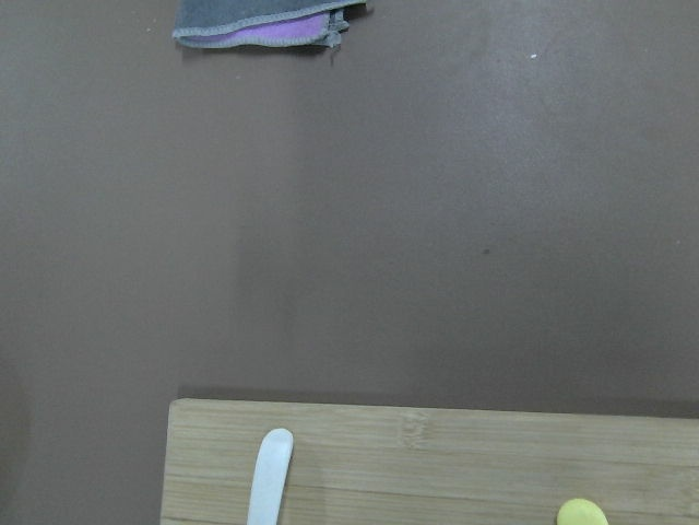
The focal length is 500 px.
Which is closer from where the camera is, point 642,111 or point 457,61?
point 642,111

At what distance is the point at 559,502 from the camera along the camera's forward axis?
0.246 metres

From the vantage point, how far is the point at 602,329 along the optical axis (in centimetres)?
27.1

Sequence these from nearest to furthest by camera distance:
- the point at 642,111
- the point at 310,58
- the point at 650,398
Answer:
1. the point at 650,398
2. the point at 642,111
3. the point at 310,58

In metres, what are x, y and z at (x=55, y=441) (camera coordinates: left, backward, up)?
(0.190, -0.324, -0.116)

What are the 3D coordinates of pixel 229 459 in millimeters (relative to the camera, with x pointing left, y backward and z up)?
(68, -285, -112)

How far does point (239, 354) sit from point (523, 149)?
20.9cm

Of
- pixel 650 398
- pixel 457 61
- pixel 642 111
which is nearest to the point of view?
pixel 650 398

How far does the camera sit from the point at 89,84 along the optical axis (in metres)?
0.366

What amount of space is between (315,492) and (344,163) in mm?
192

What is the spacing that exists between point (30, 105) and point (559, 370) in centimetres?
40.5

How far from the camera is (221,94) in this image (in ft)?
1.124

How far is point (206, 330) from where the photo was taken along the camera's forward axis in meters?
0.316

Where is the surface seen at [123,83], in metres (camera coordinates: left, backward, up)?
(0.162, -0.360, 0.127)

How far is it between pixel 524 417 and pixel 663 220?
131 millimetres

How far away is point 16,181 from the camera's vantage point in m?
0.365

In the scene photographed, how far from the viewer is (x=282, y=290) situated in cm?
31.1

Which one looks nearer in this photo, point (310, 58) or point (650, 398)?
point (650, 398)

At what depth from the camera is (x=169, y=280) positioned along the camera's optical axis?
12.89 inches

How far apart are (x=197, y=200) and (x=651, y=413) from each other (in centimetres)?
29.1

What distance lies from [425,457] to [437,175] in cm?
15.9

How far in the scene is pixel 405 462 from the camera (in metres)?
0.265
